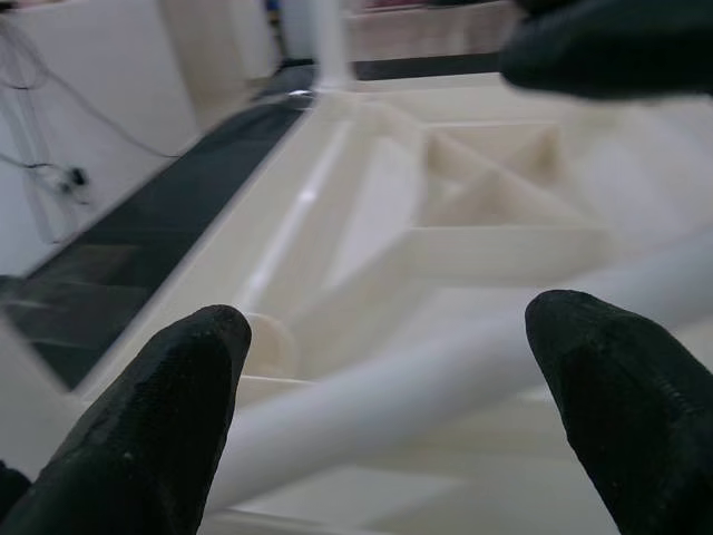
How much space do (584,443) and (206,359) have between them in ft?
0.220

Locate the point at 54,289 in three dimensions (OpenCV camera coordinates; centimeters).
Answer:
(-24.8, 1.8, 36.5)

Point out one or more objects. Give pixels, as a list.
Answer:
- loose leg (446, 380)

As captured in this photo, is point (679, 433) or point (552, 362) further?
point (552, 362)

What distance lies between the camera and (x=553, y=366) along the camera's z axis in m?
0.087

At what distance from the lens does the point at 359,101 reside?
546 millimetres

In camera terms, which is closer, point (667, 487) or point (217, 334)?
point (667, 487)

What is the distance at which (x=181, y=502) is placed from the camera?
6.6 centimetres

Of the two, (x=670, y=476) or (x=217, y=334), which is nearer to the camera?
(x=670, y=476)

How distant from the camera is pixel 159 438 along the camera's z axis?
6.4cm

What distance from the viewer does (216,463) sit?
0.265ft

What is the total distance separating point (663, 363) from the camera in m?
0.065

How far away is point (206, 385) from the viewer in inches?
3.09

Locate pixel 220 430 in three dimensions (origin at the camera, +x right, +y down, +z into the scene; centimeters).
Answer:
(-2.5, 2.9, 8.1)

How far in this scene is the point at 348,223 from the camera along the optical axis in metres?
0.353

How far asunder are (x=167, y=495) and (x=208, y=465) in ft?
0.038

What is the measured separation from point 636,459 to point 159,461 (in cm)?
6.8
